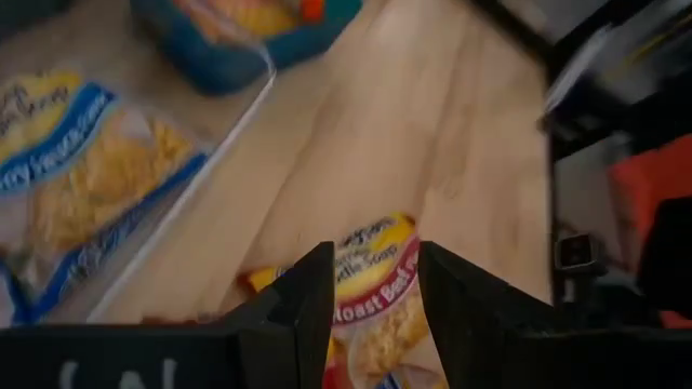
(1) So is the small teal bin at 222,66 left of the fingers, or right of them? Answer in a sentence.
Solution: The side of the gripper that the small teal bin at 222,66 is on is the left.
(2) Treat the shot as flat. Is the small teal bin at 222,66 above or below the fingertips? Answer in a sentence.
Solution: The small teal bin at 222,66 appears above the fingertips in the shot.
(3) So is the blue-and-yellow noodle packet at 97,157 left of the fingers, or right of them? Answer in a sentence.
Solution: The side of the gripper that the blue-and-yellow noodle packet at 97,157 is on is the left.
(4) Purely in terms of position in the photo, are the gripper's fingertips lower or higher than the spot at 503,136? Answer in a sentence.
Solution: In the photo, the gripper's fingertips appear lower than the spot at 503,136.
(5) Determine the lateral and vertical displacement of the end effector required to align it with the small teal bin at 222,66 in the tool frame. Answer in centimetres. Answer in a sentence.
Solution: In the end effector's frame, pointing the fingers straight at the small teal bin at 222,66 calls for a shift of 11cm to the left and 6cm up.
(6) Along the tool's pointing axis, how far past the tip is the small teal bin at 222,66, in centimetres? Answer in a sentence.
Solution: The gripper's remaining advance to be level with the small teal bin at 222,66 is 19cm.
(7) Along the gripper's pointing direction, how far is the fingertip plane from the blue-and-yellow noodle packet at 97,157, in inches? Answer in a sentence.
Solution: For the fingertips to be even with the blue-and-yellow noodle packet at 97,157, the arm must advance 4in.
